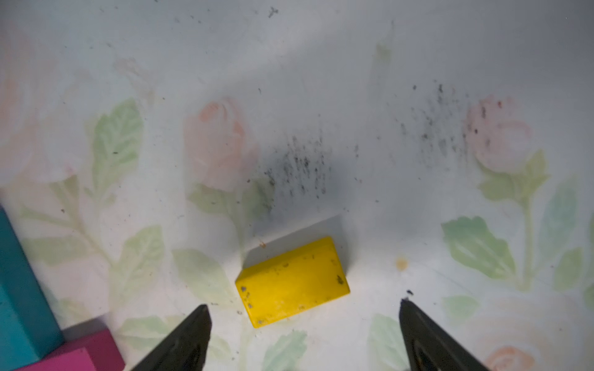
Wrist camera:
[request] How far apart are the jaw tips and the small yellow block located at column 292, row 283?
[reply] 2.1 cm
